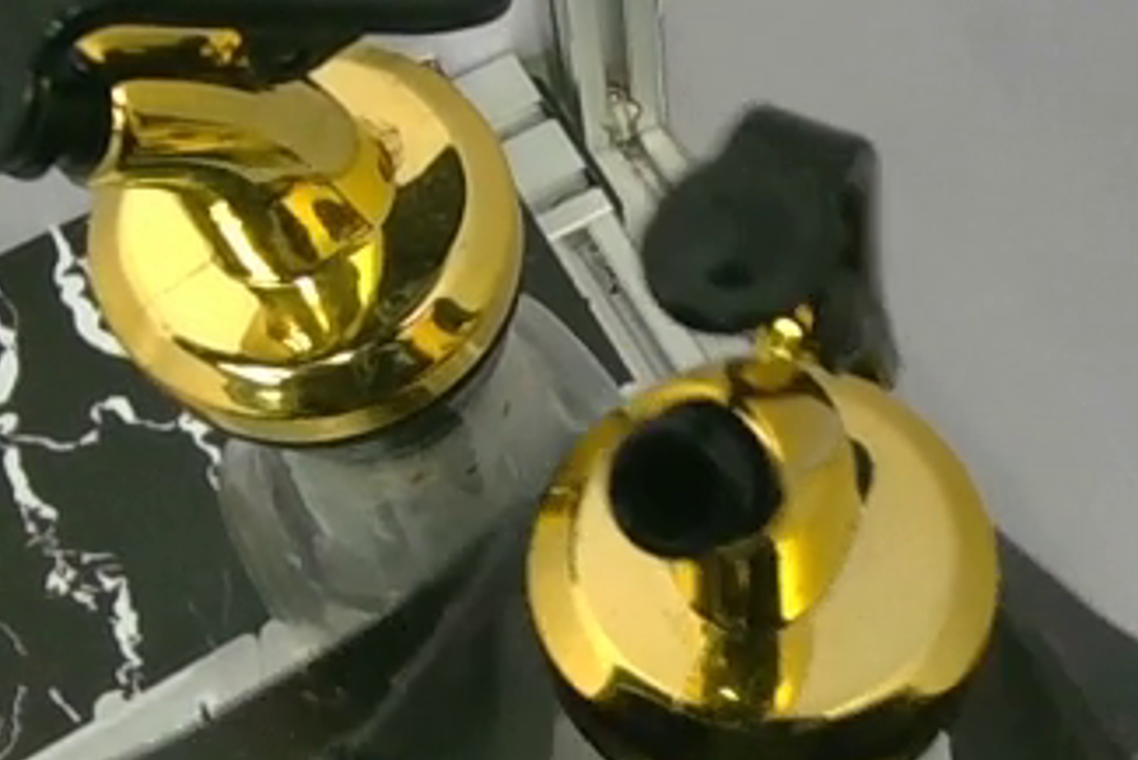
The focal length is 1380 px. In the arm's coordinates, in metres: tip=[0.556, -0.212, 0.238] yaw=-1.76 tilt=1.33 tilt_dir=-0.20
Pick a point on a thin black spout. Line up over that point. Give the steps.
Thin black spout: at (751, 229)
Where the gripper would land: (740, 543)
Gap right in the image ~ 0.000 m
Gap up in the image ~ 0.004 m
Image right, in the arm's axes = (cos(yaw), sin(yaw)) = (cos(-1.76), sin(-1.76)) = (-0.188, -0.982)
Image up, in the arm's axes = (-sin(yaw), cos(yaw)) = (0.982, -0.188)
Move = gap right * image right + gap up * image up = 0.000 * (-0.188, -0.982) + 0.004 * (0.982, -0.188) = (0.004, -0.001) m
Goal = tip + move = (0.556, -0.212) + (0.004, -0.001) = (0.560, -0.213) m
Distance to move = sqrt(0.004**2 + (-0.001)**2) = 0.004 m
Lined up before the move (within 0.02 m)? 0.004 < 0.02, so yes
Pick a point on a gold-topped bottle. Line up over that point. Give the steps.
Gold-topped bottle: at (761, 562)
Where the gripper would land: (740, 543)
Gap right in the image ~ 0.000 m
Gap up in the image ~ -0.018 m
Image right, in the arm's axes = (cos(yaw), sin(yaw)) = (cos(-1.76), sin(-1.76)) = (-0.188, -0.982)
Image up, in the arm's axes = (-sin(yaw), cos(yaw)) = (0.982, -0.188)
Move = gap right * image right + gap up * image up = 0.000 * (-0.188, -0.982) + (-0.018) * (0.982, -0.188) = (-0.018, 0.003) m
Goal = tip + move = (0.556, -0.212) + (-0.018, 0.003) = (0.538, -0.209) m
Distance to move = sqrt((-0.018)**2 + 0.003**2) = 0.018 m
Lined up before the move (within 0.02 m)? 0.018 < 0.02, so yes
